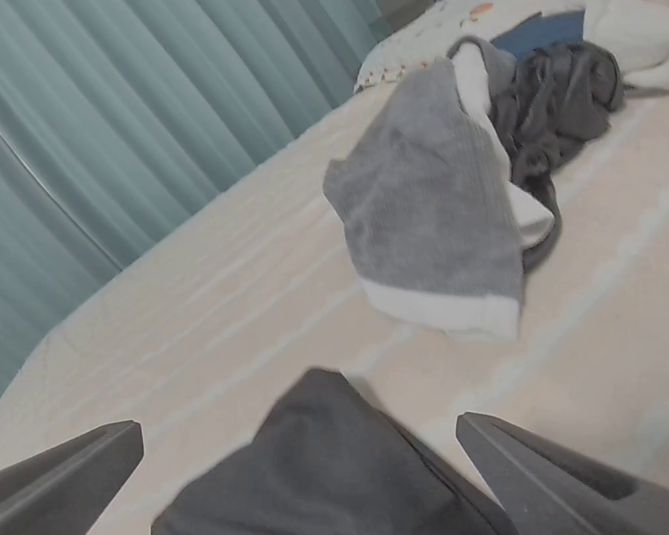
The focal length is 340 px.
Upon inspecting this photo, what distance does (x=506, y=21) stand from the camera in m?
0.497

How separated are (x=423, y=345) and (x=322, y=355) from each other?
8.2cm

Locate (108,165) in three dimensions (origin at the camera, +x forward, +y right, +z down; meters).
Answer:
(1.217, -0.937, -0.425)

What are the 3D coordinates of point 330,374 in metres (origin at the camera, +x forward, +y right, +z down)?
(0.210, -0.002, 0.066)

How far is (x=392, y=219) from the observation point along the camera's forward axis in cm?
24.4

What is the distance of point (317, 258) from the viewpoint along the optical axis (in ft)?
1.256

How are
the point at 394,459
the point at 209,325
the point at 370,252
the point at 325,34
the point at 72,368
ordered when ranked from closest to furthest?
the point at 394,459
the point at 370,252
the point at 209,325
the point at 72,368
the point at 325,34

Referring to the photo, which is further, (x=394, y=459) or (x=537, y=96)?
(x=537, y=96)

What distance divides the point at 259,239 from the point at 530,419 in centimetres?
45.5

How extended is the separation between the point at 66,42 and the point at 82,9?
15.0 centimetres

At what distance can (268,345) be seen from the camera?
0.309 meters

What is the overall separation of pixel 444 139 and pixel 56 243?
5.601 ft

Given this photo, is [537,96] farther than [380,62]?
No

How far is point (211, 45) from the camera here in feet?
3.739

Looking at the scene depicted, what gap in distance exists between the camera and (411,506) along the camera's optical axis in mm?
139

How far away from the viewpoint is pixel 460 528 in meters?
0.126

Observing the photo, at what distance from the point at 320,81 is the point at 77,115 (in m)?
1.035

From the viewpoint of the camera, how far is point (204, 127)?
1.272 metres

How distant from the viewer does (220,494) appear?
175mm

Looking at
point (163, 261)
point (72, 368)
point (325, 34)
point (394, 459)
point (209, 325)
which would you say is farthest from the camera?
point (325, 34)

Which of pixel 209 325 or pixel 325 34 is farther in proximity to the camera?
pixel 325 34

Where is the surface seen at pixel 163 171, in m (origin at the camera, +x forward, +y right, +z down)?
(1.298, -0.708, -0.403)

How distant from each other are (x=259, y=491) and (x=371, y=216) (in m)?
0.195
